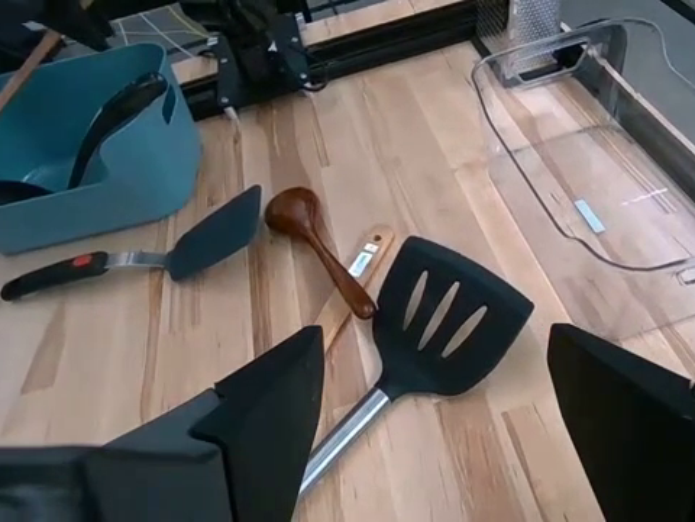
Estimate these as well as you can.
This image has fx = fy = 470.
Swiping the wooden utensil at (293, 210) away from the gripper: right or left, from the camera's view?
left
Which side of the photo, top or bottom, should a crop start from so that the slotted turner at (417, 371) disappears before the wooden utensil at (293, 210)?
bottom
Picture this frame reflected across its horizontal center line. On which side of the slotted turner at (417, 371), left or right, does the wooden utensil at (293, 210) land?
left
